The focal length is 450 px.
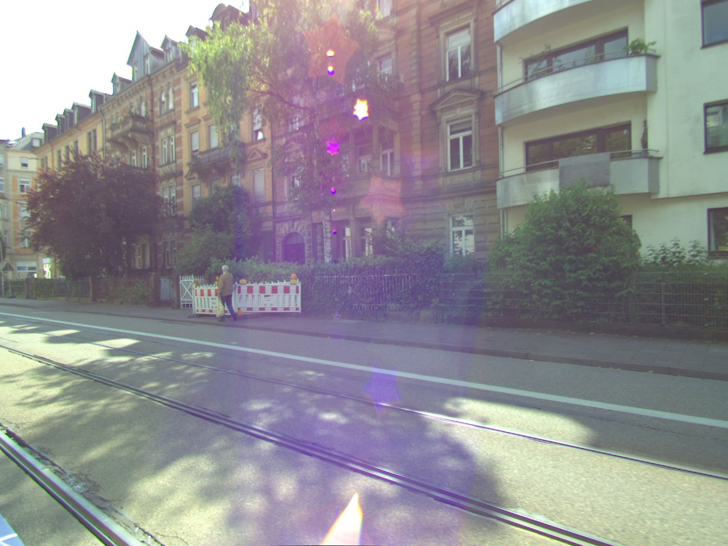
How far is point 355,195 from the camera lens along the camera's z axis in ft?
61.6

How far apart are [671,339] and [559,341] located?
2.03 metres

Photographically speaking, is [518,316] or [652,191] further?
[652,191]

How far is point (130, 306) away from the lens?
21.9 m

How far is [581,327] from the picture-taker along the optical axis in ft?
33.0

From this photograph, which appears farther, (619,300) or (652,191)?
(652,191)

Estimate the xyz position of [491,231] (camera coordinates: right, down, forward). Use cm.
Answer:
(471, -151, 1731)

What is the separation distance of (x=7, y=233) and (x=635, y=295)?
76087 mm

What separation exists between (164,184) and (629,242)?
30354mm

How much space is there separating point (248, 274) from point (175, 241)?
55.9ft

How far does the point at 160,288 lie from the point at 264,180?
8170 mm

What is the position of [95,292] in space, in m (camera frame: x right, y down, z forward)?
(-15.78, 1.14, 25.58)

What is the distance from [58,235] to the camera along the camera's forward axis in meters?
24.5

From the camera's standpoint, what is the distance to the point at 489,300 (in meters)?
11.7

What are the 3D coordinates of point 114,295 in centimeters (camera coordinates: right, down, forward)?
(-1372, 122, 2403)

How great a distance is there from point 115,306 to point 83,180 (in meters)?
7.67

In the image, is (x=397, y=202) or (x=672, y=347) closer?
(x=672, y=347)

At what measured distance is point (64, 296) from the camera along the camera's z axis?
97.7 ft

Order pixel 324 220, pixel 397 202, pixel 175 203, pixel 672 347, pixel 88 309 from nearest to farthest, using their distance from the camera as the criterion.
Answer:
pixel 672 347
pixel 324 220
pixel 397 202
pixel 88 309
pixel 175 203

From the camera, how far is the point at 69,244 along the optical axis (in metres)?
23.3

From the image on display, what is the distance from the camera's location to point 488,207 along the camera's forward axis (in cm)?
1743

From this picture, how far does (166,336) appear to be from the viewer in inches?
440

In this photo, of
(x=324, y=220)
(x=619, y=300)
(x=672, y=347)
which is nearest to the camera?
(x=672, y=347)
